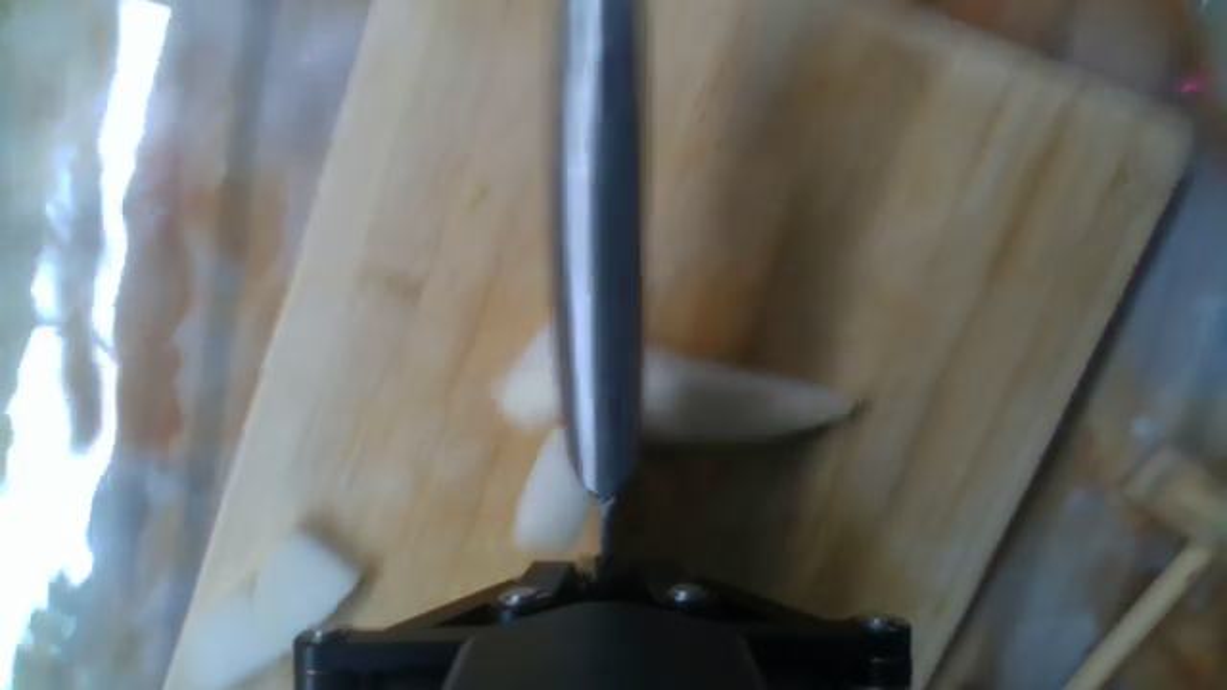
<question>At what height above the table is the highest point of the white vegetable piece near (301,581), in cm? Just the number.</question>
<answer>2.8</answer>
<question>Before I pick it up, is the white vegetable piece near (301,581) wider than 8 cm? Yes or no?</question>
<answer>No.</answer>
